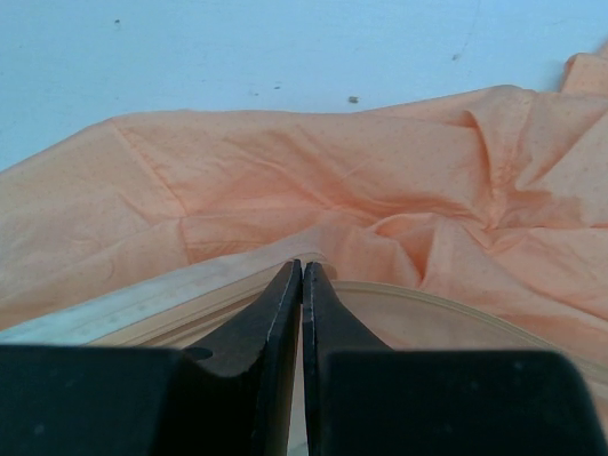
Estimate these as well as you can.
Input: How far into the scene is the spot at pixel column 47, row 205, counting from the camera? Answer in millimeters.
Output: Roughly 312 mm from the viewpoint.
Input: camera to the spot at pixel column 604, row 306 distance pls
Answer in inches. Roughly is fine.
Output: 9 in or so.
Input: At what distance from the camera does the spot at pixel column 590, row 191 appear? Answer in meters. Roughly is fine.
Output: 0.23 m or so.
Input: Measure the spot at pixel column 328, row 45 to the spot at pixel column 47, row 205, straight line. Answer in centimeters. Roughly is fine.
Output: It comes to 22 cm.
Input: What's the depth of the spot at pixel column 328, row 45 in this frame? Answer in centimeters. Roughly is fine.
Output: The depth is 32 cm.
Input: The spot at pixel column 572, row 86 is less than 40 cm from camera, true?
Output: yes
